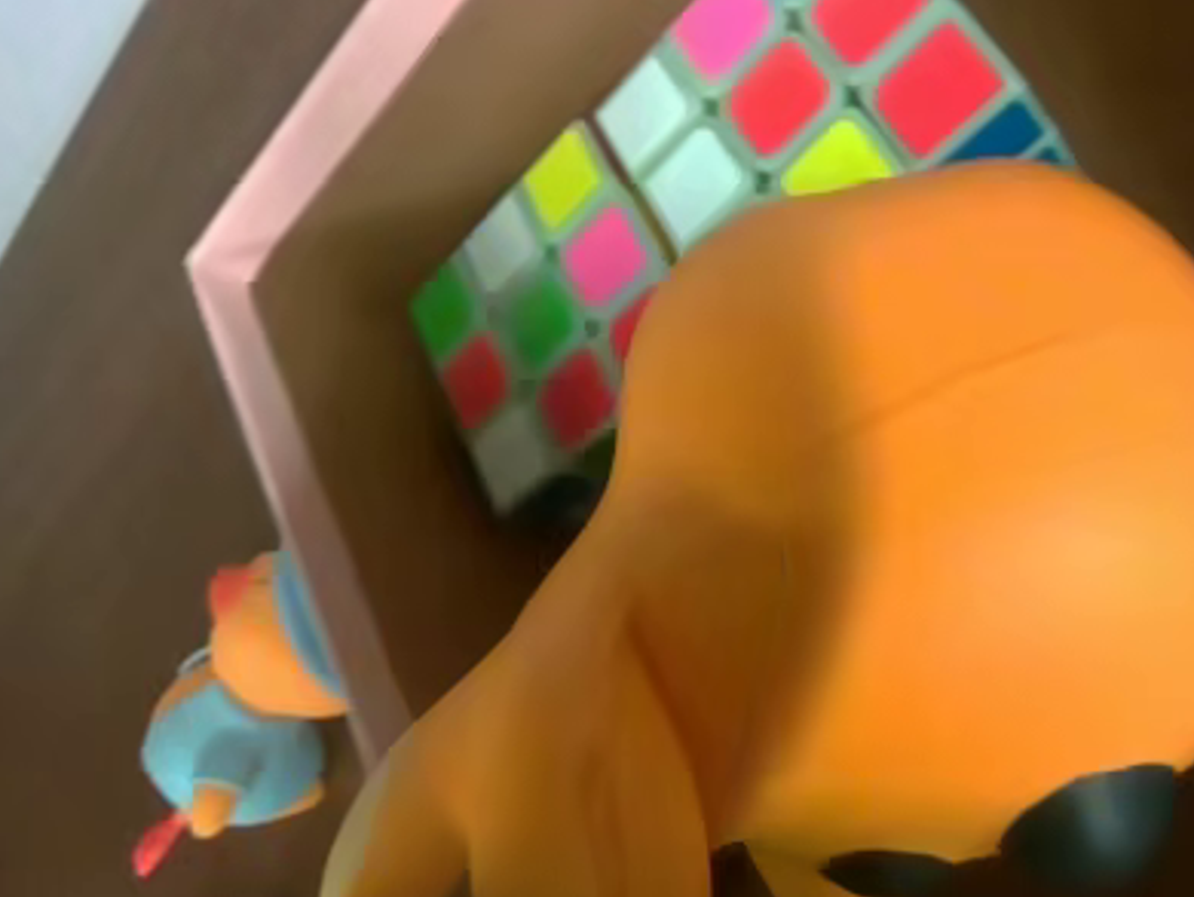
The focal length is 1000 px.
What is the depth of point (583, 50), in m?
0.186
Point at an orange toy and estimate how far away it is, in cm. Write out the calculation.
Location: (880, 656)
Edges: (555, 569), (1077, 877)
Size in the image = √((1077 - 555)² + (877 - 569)²) = 606 px
Physical size ≈ 5.8 cm
Distance from the camera = focal length · physical size / size in the image = 1000 · 5.8 / 606 = 9.6 cm
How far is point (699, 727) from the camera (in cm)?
8.8
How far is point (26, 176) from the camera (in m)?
0.462
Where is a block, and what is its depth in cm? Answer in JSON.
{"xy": [935, 90], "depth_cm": 15.0}
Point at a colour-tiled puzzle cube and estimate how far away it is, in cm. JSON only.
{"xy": [812, 90], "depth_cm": 16.2}
